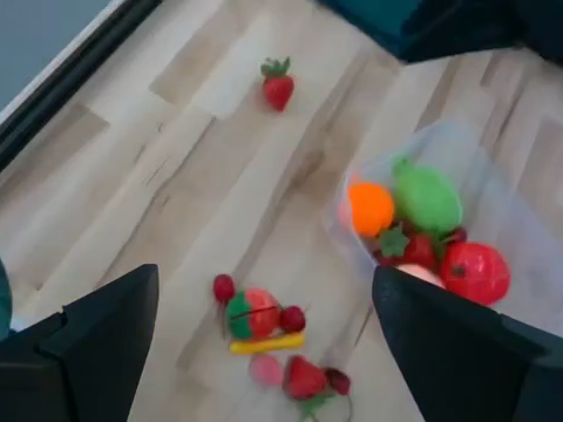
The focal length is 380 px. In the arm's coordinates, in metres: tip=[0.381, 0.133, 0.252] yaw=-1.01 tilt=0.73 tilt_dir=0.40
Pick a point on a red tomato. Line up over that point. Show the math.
Red tomato: pixel (476, 277)
Spot straight below the gripper: (205, 335)
Error right in the picture ≈ 0.233 m
Error up in the picture ≈ 0.047 m
Picture right, in the arm's axes = (cos(yaw), sin(yaw)) = (cos(-1.01), sin(-1.01)) = (0.532, -0.847)
Picture up, in the arm's axes = (-sin(yaw), cos(yaw)) = (0.847, 0.532)
Move = error right · picture right + error up · picture up = 0.233 · (0.532, -0.847) + 0.047 · (0.847, 0.532) = (0.164, -0.172) m
Target = tip + move = (0.381, 0.133) + (0.164, -0.172) = (0.545, -0.039) m
Length of the move = √(0.164² + (-0.172)²) = 0.238 m
Lined up before moving (within 0.02 m)? 0.238 ≥ 0.02, so no
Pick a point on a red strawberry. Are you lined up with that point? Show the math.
Red strawberry: pixel (306, 381)
Spot straight below the gripper: (205, 335)
Error right in the picture ≈ 0.081 m
Error up in the picture ≈ -0.036 m
Picture right, in the arm's axes = (cos(yaw), sin(yaw)) = (cos(-1.01), sin(-1.01)) = (0.532, -0.847)
Picture up, in the arm's axes = (-sin(yaw), cos(yaw)) = (0.847, 0.532)
Move = error right · picture right + error up · picture up = 0.081 · (0.532, -0.847) + (-0.036) · (0.847, 0.532) = (0.013, -0.088) m
Target = tip + move = (0.381, 0.133) + (0.013, -0.088) = (0.394, 0.045) m
Length of the move = √(0.013² + (-0.088)²) = 0.089 m
Lined up (within 0.02 m)? 0.089 ≥ 0.02, so no
